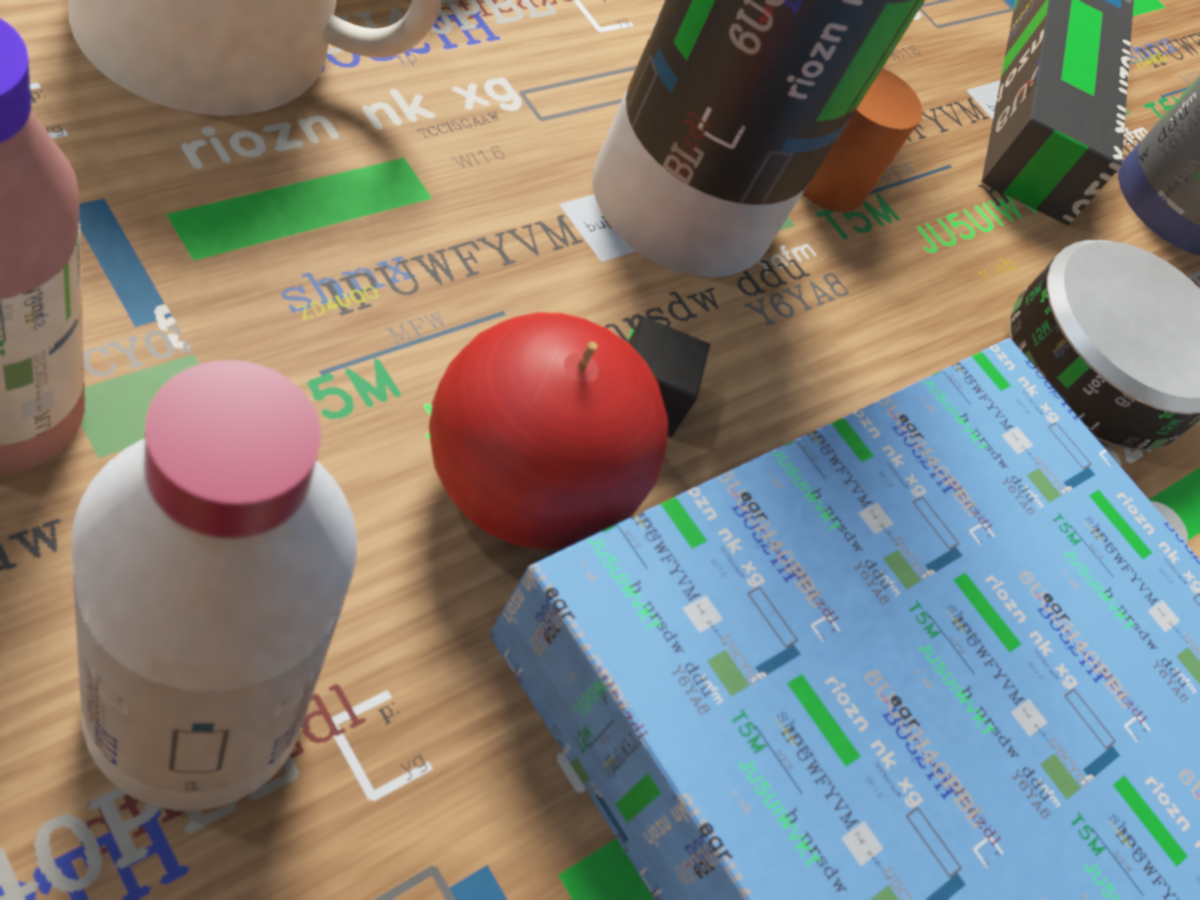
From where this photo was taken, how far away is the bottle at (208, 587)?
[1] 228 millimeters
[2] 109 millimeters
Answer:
1
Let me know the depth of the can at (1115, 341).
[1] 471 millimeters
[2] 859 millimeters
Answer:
1
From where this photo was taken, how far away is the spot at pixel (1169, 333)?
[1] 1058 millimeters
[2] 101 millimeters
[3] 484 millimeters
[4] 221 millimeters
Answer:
3
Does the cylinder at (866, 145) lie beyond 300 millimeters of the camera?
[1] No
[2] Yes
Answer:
2
